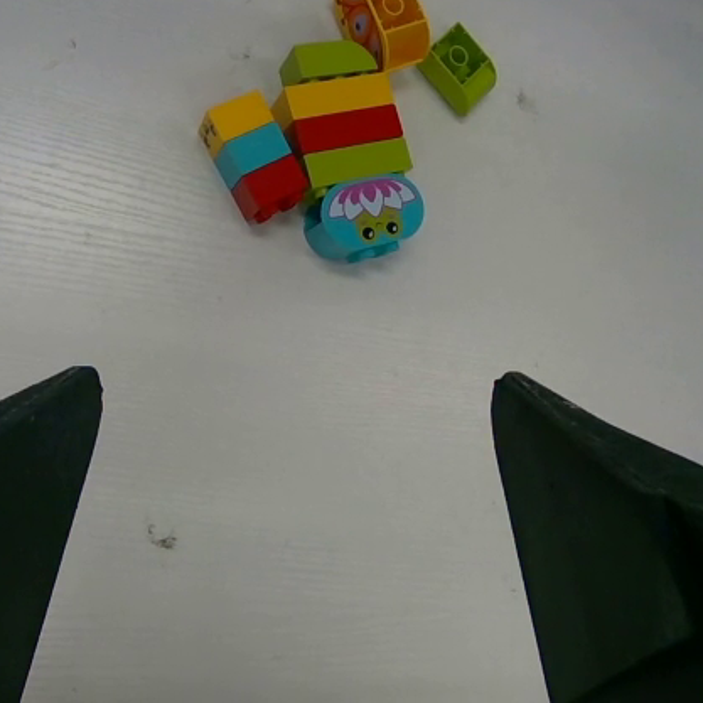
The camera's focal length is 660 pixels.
Pushed sideways the short way to the frame's border, which border does the yellow brick at pixel <245, 113> hit, right or left?
left
Which side edge of the frame is the yellow brick at pixel <245, 113> closest to: left or right?
left
